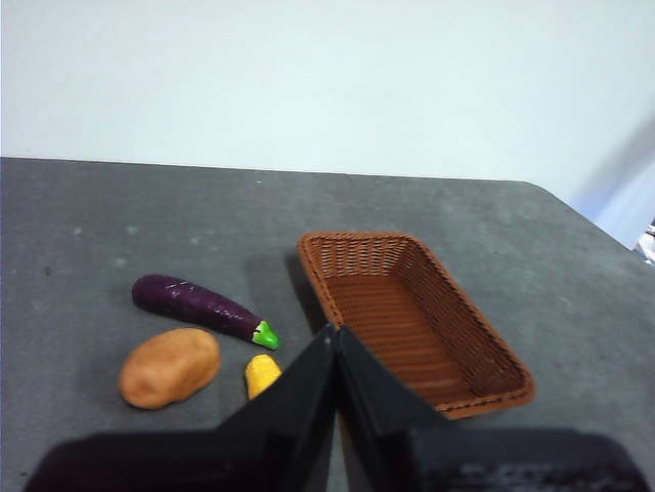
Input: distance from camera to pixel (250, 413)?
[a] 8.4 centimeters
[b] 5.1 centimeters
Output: a
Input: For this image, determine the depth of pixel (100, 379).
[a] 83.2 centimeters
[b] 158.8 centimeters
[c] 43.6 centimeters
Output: c
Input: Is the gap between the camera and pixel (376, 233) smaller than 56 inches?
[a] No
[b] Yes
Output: b
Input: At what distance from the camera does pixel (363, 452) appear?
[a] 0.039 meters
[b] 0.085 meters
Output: b
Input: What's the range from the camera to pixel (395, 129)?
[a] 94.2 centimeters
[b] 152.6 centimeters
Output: a
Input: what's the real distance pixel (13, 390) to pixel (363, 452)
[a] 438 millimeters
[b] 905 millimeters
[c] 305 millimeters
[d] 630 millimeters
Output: a
